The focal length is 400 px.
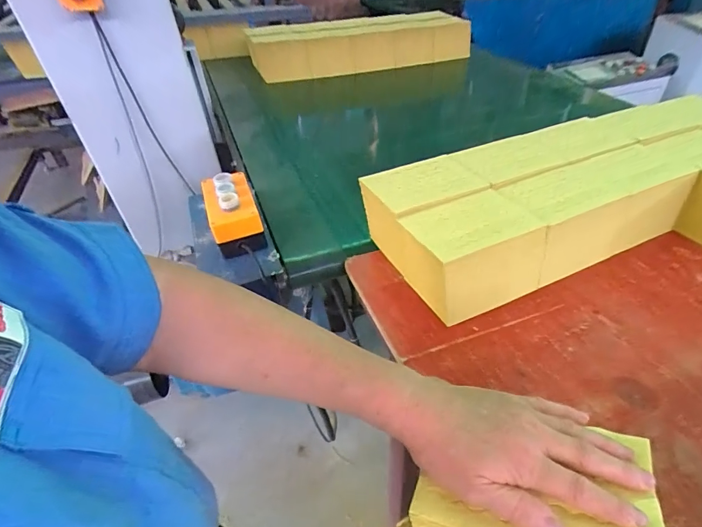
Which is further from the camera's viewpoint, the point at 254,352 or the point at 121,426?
the point at 254,352

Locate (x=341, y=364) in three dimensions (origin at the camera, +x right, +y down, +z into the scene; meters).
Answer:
(-0.007, 0.078, 0.310)

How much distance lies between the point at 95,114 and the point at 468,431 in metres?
1.075

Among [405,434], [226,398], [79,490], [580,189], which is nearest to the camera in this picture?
[79,490]

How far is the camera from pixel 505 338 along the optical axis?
20.40 inches

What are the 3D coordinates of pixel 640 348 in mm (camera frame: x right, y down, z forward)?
(372, 109, 486)

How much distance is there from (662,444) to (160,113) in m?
1.116

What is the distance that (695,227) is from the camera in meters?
0.644

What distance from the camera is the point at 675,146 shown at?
2.263 feet

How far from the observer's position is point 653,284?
58.3 centimetres

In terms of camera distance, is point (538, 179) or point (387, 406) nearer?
point (387, 406)

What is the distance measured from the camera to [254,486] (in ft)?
3.973

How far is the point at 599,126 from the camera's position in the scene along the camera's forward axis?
0.744 meters

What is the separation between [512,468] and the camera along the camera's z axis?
0.838 ft

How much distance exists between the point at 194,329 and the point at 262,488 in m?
1.107

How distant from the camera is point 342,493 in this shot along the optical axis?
1.182m

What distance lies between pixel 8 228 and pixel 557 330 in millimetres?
556

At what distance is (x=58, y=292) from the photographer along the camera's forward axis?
0.836 feet

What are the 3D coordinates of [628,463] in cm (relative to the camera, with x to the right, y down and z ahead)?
(20.1, 14.5, 27.1)

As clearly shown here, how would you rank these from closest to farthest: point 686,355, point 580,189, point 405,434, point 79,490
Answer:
point 79,490, point 405,434, point 686,355, point 580,189

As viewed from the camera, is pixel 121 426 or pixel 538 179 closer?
pixel 121 426

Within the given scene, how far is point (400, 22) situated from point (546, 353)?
4.720 feet

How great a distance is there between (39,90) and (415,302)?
1526 mm
